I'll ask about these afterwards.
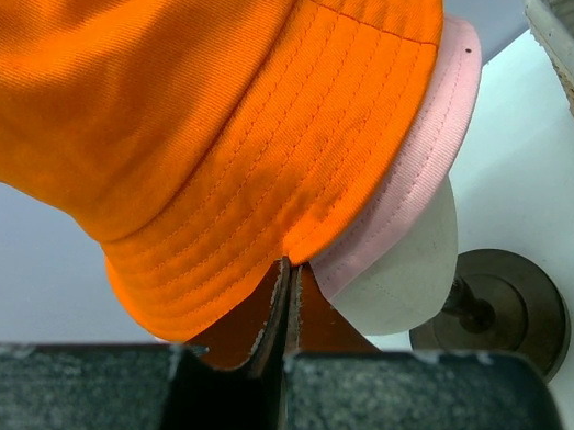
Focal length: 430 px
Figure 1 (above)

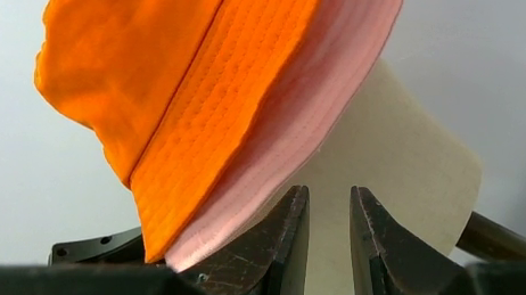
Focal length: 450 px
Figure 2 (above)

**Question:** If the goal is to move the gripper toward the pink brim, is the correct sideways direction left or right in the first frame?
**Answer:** right

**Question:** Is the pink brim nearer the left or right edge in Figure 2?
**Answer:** right

